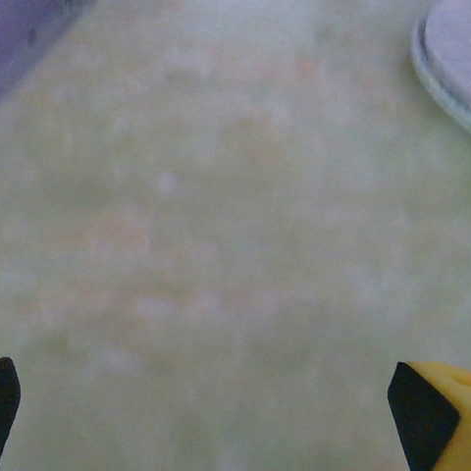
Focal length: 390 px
Sideways and up-down adjustment to point the claw at the speckled plate near <462, 43>? [inches] Round it.
Answer: right by 6 / up by 2
I need the approach-axis distance from the fingertips to the speckled plate near <462, 43>. [inches] Round it. Number only.
Answer: 8
